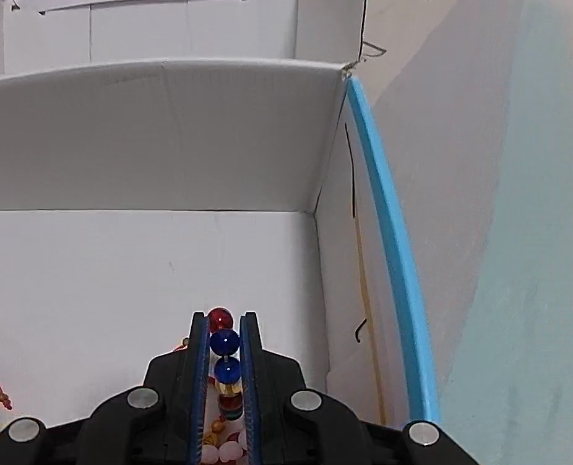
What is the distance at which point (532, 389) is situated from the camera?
0.711 ft

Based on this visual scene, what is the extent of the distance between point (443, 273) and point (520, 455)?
14.7 centimetres

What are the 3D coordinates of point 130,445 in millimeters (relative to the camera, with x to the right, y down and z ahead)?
(-27, 40, 58)

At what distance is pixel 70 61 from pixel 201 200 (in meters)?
0.262

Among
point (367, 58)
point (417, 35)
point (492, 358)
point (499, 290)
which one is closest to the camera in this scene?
point (492, 358)

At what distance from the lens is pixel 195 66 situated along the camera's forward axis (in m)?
0.171

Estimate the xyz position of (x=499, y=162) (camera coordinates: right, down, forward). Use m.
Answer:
(0.226, -0.072, 0.352)

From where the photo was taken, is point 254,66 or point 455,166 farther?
point 455,166

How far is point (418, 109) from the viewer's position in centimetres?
38.2

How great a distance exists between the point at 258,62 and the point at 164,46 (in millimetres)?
249

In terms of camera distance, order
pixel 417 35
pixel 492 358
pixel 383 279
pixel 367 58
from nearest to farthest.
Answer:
1. pixel 383 279
2. pixel 492 358
3. pixel 367 58
4. pixel 417 35

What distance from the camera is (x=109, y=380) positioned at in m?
0.195

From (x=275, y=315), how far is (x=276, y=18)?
31.1 cm

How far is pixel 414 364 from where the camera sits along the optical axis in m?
0.108

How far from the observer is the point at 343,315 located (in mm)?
194

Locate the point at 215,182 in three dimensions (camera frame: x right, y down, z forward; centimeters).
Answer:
(-4.6, -3.2, 24.3)

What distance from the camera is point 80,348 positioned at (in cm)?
20.2

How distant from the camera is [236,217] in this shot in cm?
26.6

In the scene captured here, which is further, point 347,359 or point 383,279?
point 347,359

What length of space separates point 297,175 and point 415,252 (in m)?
0.106

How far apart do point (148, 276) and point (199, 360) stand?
0.159 m

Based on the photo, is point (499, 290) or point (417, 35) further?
point (417, 35)

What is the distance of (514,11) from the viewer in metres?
0.656
